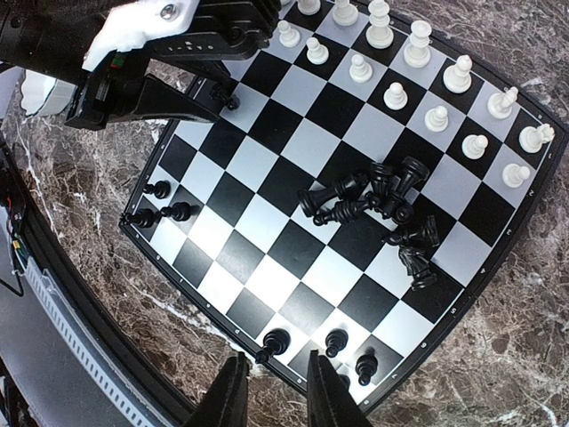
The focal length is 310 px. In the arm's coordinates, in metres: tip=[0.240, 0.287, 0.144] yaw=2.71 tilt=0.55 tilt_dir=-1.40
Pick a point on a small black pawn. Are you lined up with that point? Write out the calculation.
Small black pawn: pixel (366, 365)
Spot straight below the gripper: (332, 289)
Gap right in the image ~ 0.027 m
Gap up in the image ~ -0.055 m
Image right, in the arm's axes = (cos(yaw), sin(yaw)) = (cos(2.71), sin(2.71)) = (-0.908, 0.418)
Image up, in the arm's axes = (-sin(yaw), cos(yaw)) = (-0.418, -0.908)
Move = gap right * image right + gap up * image up = 0.027 * (-0.908, 0.418) + (-0.055) * (-0.418, -0.908) = (-0.002, 0.061) m
Goal = tip + move = (0.240, 0.287) + (-0.002, 0.061) = (0.238, 0.348) m
Length of the move = sqrt((-0.002)**2 + 0.061**2) = 0.061 m
Lined up (within 0.02 m)? 0.061 >= 0.02, so no
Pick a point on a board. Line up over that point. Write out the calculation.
Board: pixel (260, 269)
Spot straight below the gripper: (332, 289)
Gap right in the image ~ -0.054 m
Gap up in the image ~ 0.012 m
Image right, in the arm's axes = (cos(yaw), sin(yaw)) = (cos(2.71), sin(2.71)) = (-0.908, 0.418)
Image up, in the arm's axes = (-sin(yaw), cos(yaw)) = (-0.418, -0.908)
Move = gap right * image right + gap up * image up = -0.054 * (-0.908, 0.418) + 0.012 * (-0.418, -0.908) = (0.044, -0.033) m
Goal = tip + move = (0.240, 0.287) + (0.044, -0.033) = (0.284, 0.254) m
Length of the move = sqrt(0.044**2 + (-0.033)**2) = 0.055 m
Lined up before moving (within 0.02 m)? 0.055 >= 0.02, so no
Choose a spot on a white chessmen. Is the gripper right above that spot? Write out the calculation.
White chessmen: pixel (457, 77)
Spot straight below the gripper: (332, 289)
Gap right in the image ~ 0.089 m
Gap up in the image ~ 0.140 m
Image right, in the arm's axes = (cos(yaw), sin(yaw)) = (cos(2.71), sin(2.71)) = (-0.908, 0.418)
Image up, in the arm's axes = (-sin(yaw), cos(yaw)) = (-0.418, -0.908)
Move = gap right * image right + gap up * image up = 0.089 * (-0.908, 0.418) + 0.140 * (-0.418, -0.908) = (-0.139, -0.090) m
Goal = tip + move = (0.240, 0.287) + (-0.139, -0.090) = (0.101, 0.197) m
Length of the move = sqrt((-0.139)**2 + (-0.090)**2) = 0.166 m
Lined up (within 0.02 m)? 0.166 >= 0.02, so no
